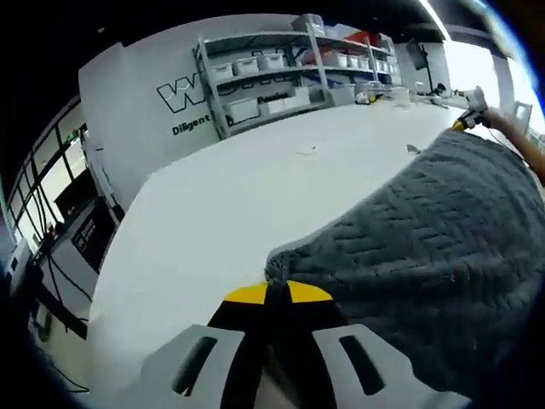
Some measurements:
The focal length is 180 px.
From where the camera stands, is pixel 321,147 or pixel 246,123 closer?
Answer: Pixel 321,147
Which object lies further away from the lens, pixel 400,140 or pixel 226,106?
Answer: Pixel 226,106
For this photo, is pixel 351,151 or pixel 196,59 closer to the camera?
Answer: Pixel 351,151
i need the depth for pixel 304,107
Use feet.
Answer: 7.1 feet
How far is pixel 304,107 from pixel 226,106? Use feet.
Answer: 3.3 feet
